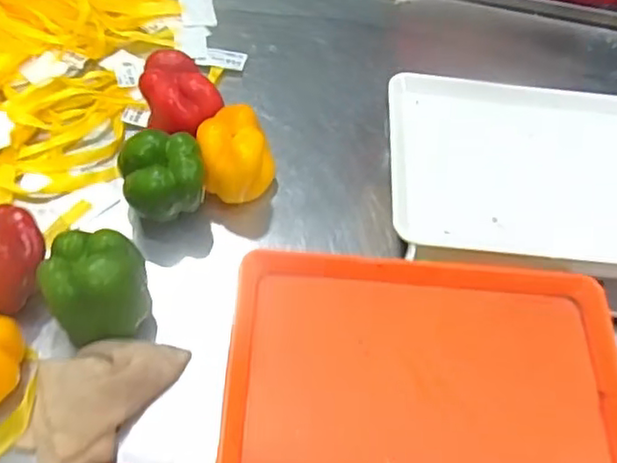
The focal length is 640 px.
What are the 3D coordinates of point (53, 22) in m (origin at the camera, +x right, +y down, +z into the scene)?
(-0.306, -0.250, 0.753)

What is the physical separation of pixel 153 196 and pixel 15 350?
0.598ft

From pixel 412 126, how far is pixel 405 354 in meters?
0.25

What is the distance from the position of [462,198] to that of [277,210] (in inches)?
7.57

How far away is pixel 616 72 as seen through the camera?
0.84m

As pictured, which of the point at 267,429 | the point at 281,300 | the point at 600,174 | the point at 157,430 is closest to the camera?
the point at 267,429

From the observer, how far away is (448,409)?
465mm

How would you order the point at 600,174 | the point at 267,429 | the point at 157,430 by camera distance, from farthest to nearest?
the point at 600,174 → the point at 157,430 → the point at 267,429

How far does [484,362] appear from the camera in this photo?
1.608 ft

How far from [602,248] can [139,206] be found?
1.409ft

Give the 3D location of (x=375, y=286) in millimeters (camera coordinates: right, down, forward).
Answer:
(54, 45, 515)

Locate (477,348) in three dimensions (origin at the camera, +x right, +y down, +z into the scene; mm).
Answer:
(130, 90, 496)

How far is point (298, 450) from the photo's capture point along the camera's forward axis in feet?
1.44

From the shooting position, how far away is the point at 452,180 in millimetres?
618

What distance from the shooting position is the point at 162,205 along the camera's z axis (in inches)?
24.16

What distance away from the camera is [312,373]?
472 mm

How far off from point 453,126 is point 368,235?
5.50 inches

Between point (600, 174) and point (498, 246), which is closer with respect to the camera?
point (498, 246)

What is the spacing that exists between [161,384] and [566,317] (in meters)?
0.34

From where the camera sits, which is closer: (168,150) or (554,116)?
(168,150)

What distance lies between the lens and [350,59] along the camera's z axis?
2.667 feet

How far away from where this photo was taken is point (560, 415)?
468mm

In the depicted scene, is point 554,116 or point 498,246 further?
point 554,116
